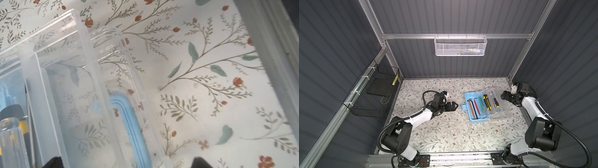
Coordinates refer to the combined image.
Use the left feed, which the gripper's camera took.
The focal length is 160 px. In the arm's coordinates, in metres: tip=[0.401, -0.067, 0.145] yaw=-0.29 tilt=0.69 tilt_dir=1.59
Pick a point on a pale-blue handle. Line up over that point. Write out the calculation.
Pale-blue handle: pixel (129, 122)
Going straight down, the gripper lands at: (148, 133)
Error right in the picture ≈ -0.027 m
Error up in the picture ≈ 0.014 m
Picture right, in the arm's axes = (cos(yaw), sin(yaw)) = (cos(-0.29), sin(-0.29)) = (0.958, -0.286)
Picture up, in the arm's axes = (-sin(yaw), cos(yaw)) = (0.286, 0.958)
Move = error right * picture right + error up * picture up = -0.027 * (0.958, -0.286) + 0.014 * (0.286, 0.958) = (-0.022, 0.021) m
Target = tip + move = (0.401, -0.067) + (-0.022, 0.021) = (0.379, -0.046) m
Length of the move = sqrt((-0.022)^2 + 0.021^2) = 0.030 m
Already lined up (within 0.02 m)? 0.030 >= 0.02, so no
